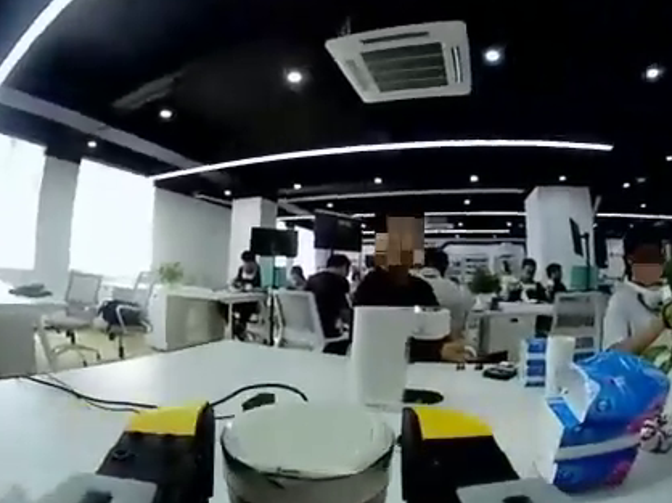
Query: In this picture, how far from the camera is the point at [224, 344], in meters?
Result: 1.205 m.
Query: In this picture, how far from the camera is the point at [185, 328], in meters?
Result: 3.778 m.
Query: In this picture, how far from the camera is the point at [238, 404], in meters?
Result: 0.636 m.
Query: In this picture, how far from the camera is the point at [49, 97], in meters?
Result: 2.655 m.
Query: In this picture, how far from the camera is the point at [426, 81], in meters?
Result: 2.580 m.
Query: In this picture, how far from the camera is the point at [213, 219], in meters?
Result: 6.194 m.
